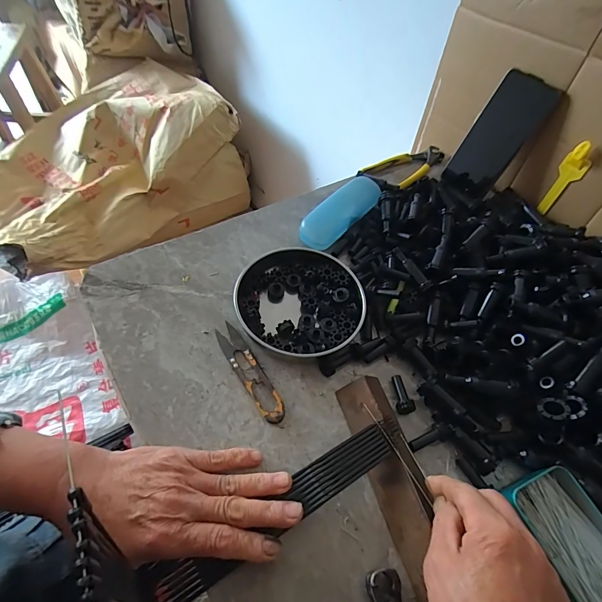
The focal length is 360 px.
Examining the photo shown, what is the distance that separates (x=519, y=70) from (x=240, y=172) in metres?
0.990

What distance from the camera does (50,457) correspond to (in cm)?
27.1

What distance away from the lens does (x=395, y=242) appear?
19.02 inches

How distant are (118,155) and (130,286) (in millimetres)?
921

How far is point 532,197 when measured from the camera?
56.9cm

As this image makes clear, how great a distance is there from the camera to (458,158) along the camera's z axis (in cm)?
60.6

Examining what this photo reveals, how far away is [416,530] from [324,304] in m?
0.226

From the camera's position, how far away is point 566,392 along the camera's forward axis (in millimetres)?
356

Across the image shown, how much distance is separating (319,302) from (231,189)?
1021 mm

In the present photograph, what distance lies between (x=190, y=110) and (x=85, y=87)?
0.504 metres

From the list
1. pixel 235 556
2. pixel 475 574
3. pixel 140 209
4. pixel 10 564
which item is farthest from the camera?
pixel 140 209

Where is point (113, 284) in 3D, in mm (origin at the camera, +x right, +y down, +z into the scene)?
(-213, -19, 413)

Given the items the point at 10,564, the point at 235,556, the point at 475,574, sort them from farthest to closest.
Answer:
the point at 10,564, the point at 235,556, the point at 475,574

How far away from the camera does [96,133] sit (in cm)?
111.4

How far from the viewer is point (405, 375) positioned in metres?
0.391

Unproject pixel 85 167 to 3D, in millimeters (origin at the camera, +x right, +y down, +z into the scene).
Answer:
(-667, -412, 1120)

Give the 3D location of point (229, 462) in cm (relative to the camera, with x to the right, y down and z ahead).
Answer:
(-6.0, 13.5, 30.4)

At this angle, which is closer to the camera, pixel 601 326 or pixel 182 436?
pixel 182 436

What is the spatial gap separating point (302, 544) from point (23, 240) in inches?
35.93

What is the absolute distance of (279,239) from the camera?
0.483 m

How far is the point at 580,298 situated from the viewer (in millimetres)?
382

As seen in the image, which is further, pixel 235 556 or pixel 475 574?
pixel 235 556

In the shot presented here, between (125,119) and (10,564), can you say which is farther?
(125,119)
